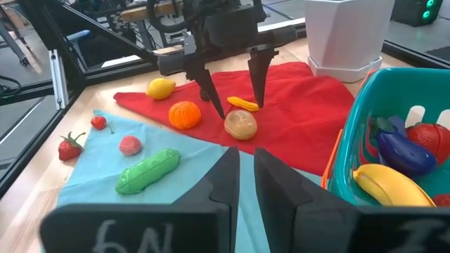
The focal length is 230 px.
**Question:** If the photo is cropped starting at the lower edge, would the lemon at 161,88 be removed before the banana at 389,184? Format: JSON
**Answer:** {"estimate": "no"}

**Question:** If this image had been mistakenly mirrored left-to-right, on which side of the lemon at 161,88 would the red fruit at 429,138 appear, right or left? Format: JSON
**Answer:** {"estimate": "left"}

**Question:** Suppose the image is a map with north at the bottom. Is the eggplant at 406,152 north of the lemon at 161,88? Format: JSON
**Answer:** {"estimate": "yes"}

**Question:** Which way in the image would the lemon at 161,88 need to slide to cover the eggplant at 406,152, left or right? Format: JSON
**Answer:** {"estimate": "right"}

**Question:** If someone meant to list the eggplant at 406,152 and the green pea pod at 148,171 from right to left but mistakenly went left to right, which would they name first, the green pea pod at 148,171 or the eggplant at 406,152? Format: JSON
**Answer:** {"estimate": "the green pea pod"}

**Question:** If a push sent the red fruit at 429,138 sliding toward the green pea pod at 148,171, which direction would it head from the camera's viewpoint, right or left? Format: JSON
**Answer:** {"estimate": "left"}

